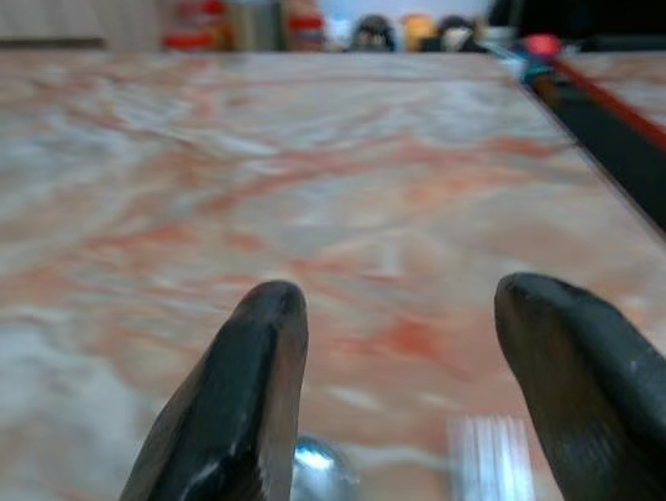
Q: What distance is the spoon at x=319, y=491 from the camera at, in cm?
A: It's 16.4 centimetres away.
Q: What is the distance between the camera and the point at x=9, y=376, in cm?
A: I'd estimate 23.4 centimetres.
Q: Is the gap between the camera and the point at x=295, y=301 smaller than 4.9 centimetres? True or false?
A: False.
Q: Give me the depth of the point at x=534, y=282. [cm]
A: The depth is 9.2 centimetres.
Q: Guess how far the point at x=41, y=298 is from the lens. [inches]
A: The depth is 11.1 inches.
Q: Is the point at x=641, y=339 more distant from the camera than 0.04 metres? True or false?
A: True.
